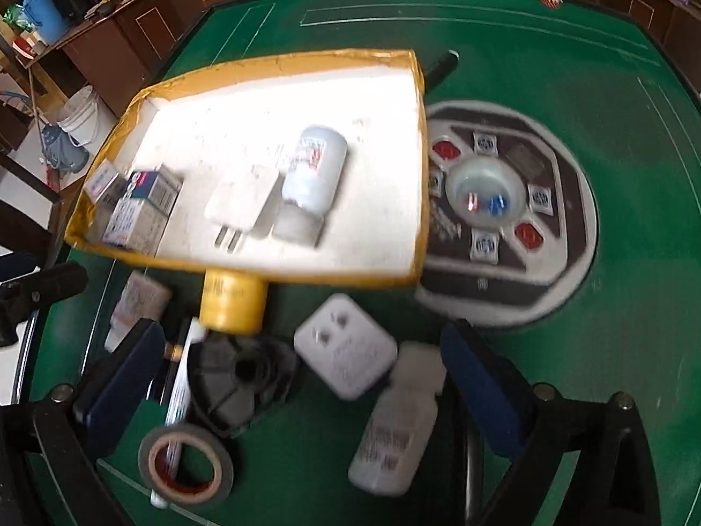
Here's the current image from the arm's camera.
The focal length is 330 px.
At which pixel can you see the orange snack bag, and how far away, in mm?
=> no orange snack bag in this image
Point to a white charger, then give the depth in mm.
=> column 241, row 202, 222 mm
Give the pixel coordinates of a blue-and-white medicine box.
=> column 141, row 207
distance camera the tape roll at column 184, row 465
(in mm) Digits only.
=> 167
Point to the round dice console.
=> column 492, row 207
